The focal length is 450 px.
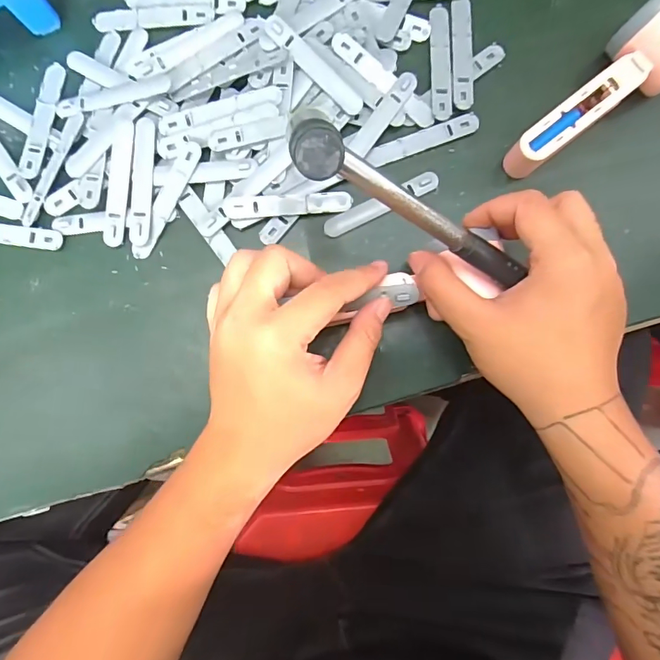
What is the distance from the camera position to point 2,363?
1.114 ft

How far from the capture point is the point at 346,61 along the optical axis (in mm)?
335

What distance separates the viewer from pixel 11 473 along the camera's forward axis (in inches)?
13.17

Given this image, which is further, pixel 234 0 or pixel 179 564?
pixel 234 0

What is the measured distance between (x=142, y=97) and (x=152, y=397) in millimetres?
231

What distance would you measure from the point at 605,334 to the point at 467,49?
243 mm

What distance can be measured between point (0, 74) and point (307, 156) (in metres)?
0.324

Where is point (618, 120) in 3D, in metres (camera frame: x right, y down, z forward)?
(0.224, -0.163, 0.346)

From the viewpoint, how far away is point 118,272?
343mm

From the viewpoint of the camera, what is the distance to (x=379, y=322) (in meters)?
0.282

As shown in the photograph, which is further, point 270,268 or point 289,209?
point 289,209

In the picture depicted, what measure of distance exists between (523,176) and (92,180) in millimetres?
328

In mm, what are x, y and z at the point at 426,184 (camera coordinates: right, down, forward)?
(74, -112, 343)

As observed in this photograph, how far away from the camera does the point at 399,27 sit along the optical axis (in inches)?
13.65

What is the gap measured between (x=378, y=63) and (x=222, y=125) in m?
0.127

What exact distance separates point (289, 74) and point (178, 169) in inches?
4.32

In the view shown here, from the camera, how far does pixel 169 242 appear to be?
13.59 inches

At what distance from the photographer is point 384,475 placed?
0.646m

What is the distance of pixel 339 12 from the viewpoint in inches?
13.55

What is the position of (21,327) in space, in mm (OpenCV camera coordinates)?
(-234, -2, 339)

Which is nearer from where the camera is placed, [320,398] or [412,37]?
[320,398]
